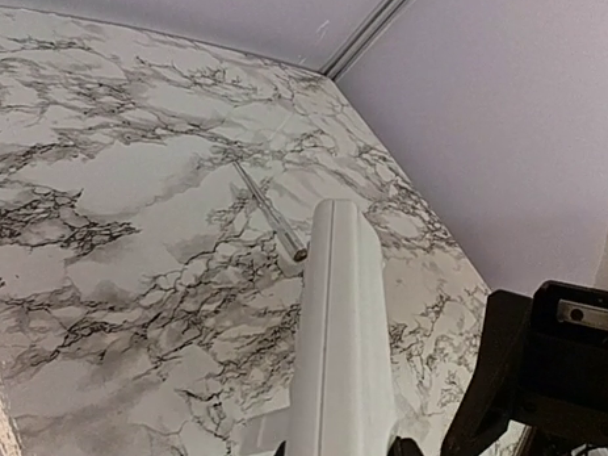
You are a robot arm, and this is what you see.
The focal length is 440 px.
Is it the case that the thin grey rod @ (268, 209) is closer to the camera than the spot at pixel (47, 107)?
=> nope
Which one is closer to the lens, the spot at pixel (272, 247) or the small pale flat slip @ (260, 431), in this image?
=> small pale flat slip @ (260, 431)
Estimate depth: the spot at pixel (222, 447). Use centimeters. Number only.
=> 26.6
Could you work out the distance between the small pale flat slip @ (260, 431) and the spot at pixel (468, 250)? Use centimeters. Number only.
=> 59.5
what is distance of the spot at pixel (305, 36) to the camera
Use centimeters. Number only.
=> 78.0
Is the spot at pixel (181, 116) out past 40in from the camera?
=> nope
